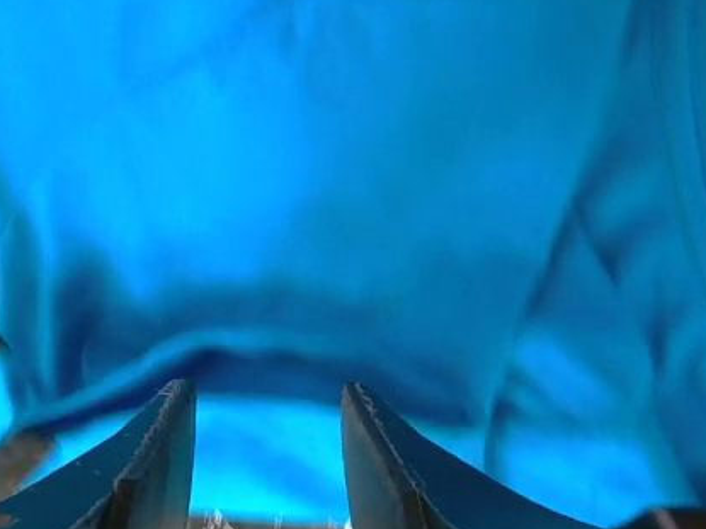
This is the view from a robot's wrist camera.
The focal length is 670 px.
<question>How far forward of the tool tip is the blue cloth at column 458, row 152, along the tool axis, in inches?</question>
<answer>Around 1.3 inches to go.</answer>
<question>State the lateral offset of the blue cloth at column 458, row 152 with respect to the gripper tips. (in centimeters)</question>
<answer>I'd say 4.1 centimeters right.</answer>
